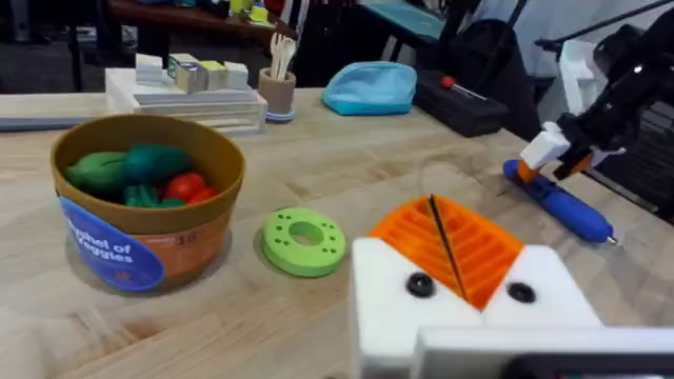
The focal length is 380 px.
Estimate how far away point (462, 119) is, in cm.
82.1
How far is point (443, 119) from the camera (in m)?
0.858
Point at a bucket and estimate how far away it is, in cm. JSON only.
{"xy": [149, 247], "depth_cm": 27.3}
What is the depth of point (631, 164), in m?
1.545
